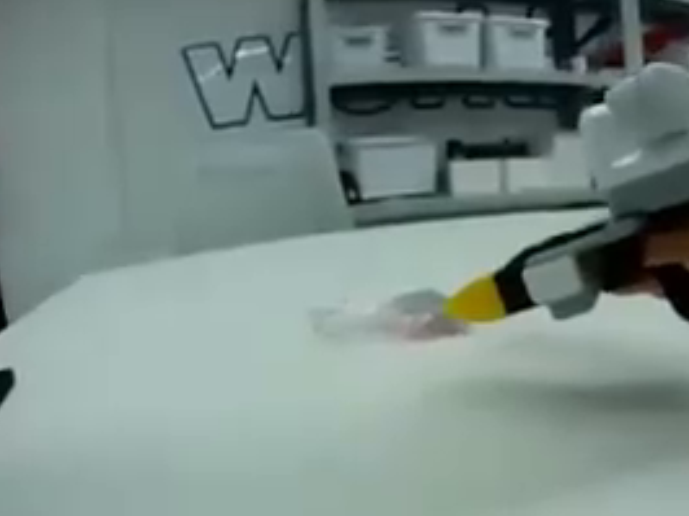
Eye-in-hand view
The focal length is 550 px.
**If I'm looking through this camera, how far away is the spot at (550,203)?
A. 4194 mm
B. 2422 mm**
B. 2422 mm

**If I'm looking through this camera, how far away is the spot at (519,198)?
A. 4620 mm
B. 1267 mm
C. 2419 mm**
C. 2419 mm

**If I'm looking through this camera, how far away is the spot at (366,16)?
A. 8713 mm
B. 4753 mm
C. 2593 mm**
C. 2593 mm

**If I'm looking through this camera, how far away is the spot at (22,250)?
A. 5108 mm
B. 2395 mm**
B. 2395 mm

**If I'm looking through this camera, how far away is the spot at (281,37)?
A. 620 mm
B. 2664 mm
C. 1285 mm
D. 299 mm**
B. 2664 mm

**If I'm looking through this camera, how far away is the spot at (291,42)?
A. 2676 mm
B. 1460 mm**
A. 2676 mm

